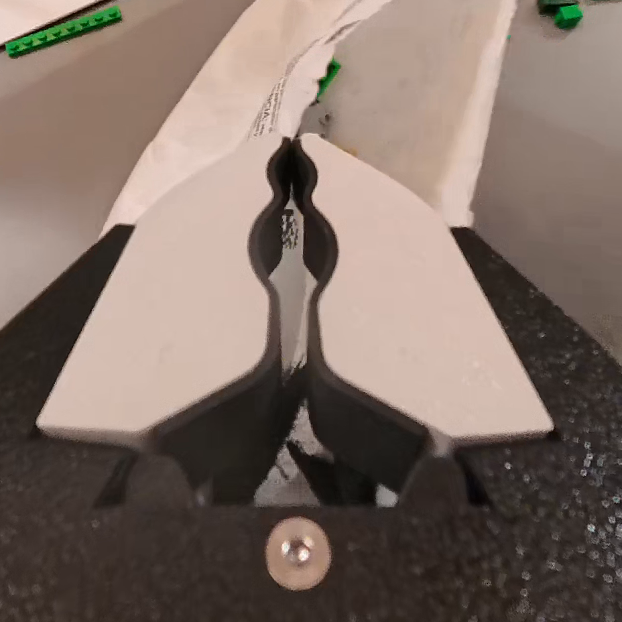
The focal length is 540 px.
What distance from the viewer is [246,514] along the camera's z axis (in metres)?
0.059

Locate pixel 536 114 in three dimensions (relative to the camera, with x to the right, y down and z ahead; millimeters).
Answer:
(111, -98, 253)

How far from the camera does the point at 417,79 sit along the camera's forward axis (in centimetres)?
15.1

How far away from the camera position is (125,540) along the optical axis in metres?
0.057

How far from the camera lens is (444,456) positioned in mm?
69

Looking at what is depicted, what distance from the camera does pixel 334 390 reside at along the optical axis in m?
0.075

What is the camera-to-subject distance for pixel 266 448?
225mm

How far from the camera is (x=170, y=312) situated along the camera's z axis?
0.265 ft

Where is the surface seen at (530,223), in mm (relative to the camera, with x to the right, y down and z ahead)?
(98, -42, 244)

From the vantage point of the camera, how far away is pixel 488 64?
5.80 inches

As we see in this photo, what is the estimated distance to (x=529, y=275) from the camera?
0.239 meters

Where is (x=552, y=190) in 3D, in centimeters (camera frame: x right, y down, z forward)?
(11.1, -5.8, 24.6)
